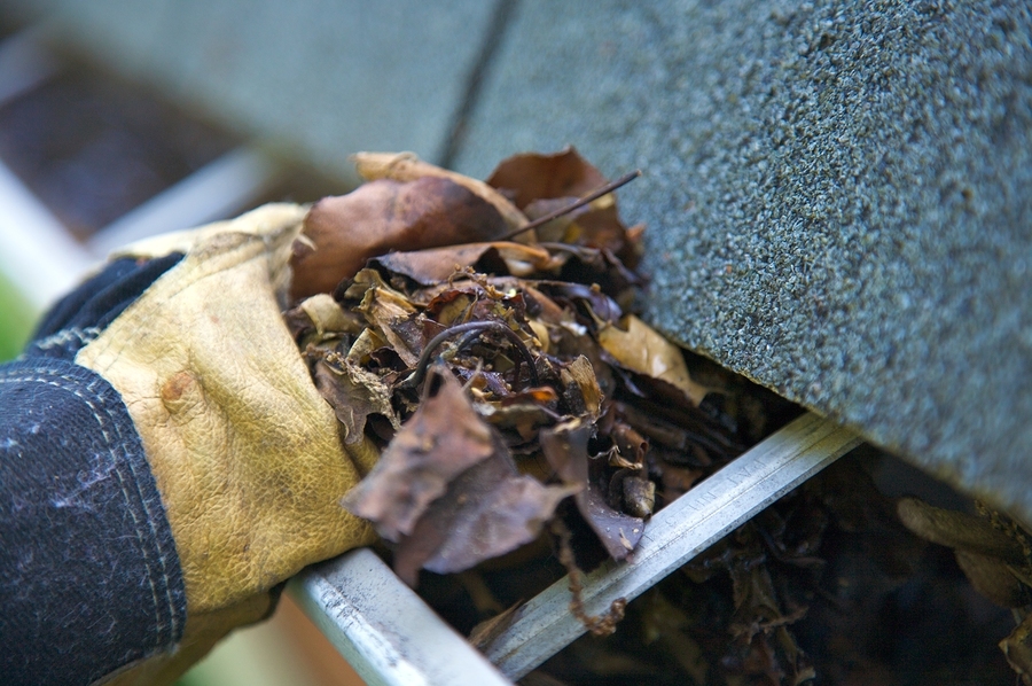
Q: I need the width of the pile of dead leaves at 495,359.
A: About 0.104 metres
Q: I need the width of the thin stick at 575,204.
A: About 0.002 metres
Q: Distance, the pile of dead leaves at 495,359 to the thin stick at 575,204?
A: About 0.064 metres
